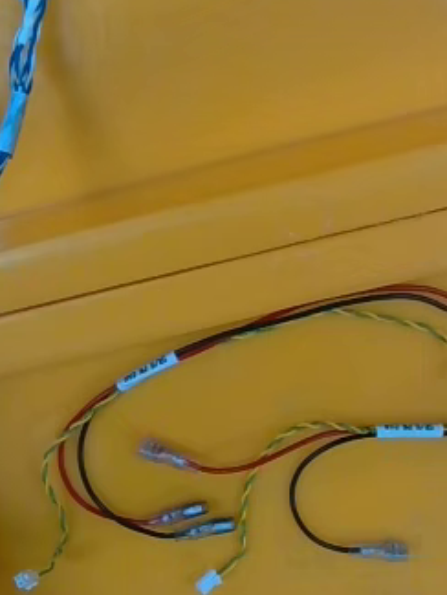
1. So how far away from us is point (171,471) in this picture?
~25.8 centimeters
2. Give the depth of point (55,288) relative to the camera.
~17.9 centimeters
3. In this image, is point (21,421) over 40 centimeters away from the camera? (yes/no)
No
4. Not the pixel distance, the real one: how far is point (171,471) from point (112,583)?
~5.2 centimeters
